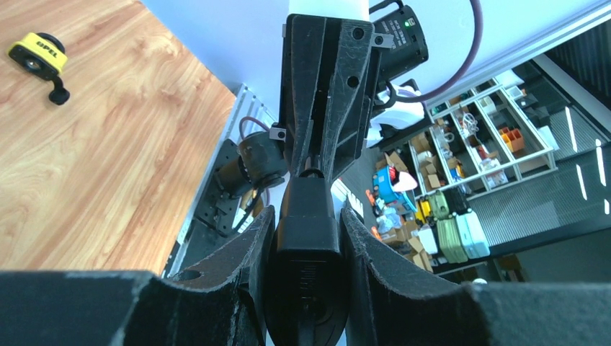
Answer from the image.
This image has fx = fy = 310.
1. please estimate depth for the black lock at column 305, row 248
Around 0.099 m.
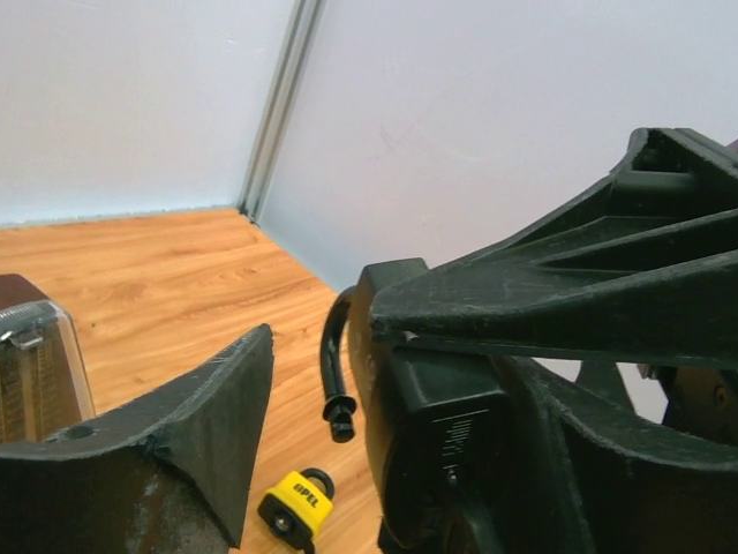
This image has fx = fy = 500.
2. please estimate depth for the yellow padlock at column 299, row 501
Around 0.368 m.
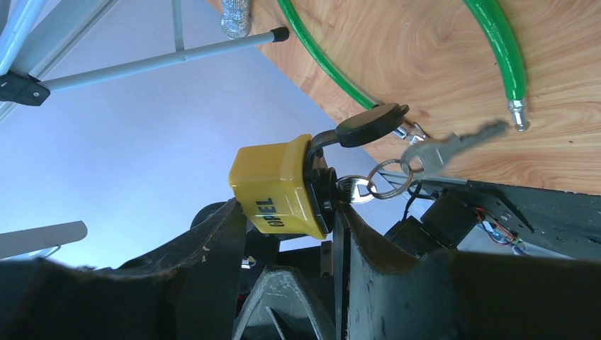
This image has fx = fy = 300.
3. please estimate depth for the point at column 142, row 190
Around 0.707 m.
